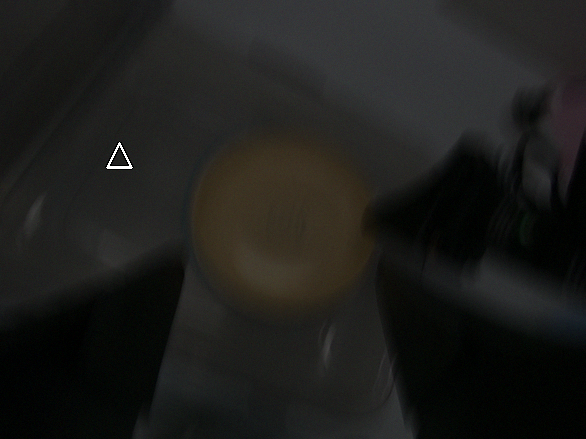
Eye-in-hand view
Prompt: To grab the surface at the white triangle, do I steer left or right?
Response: left

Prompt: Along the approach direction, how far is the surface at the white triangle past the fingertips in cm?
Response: 22.8

